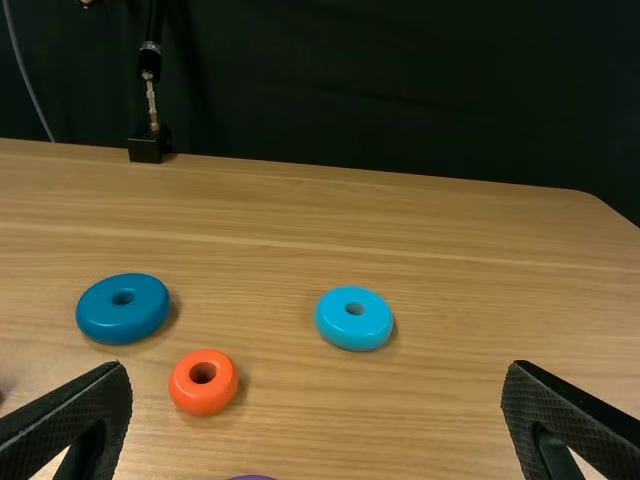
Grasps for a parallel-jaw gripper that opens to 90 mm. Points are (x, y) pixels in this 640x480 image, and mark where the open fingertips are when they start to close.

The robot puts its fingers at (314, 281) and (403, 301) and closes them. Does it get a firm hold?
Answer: No

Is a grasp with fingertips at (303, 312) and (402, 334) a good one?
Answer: Yes

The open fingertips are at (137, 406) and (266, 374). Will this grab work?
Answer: Yes

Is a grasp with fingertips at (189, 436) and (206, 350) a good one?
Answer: Yes

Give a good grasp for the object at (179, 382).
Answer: [[152, 399], [254, 379]]

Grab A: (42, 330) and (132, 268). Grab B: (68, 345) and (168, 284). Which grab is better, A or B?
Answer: B

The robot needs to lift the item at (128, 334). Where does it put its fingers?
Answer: [[62, 330], [182, 298]]

